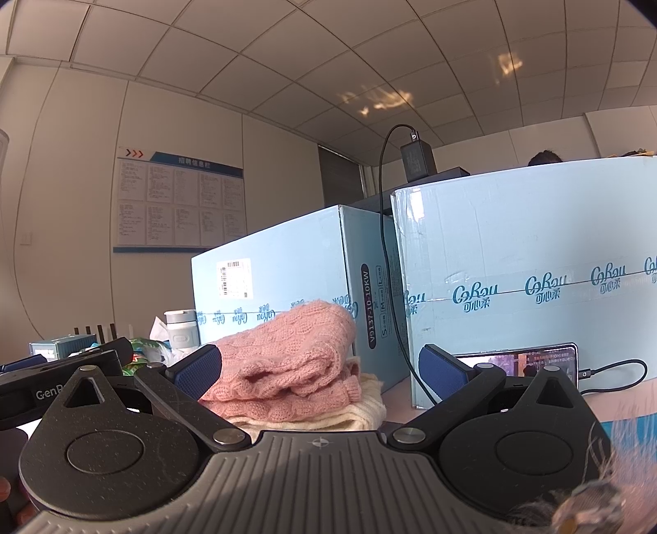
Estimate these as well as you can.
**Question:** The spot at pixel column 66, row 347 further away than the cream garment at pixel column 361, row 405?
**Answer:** yes

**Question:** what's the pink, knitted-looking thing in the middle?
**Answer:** folded pink knit garment or fabric

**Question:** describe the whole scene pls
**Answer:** A black two-jawed gripper is in the foreground, facing a cluttered work surface with folded knits, a phone plugged into a cable and two big light blue cartons. Behind them are pale panelled walls with a notice board, under a tiled ceiling.

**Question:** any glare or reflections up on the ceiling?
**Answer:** yes, a few warm bright patches

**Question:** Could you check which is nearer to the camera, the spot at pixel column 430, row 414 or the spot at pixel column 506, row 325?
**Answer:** the spot at pixel column 430, row 414

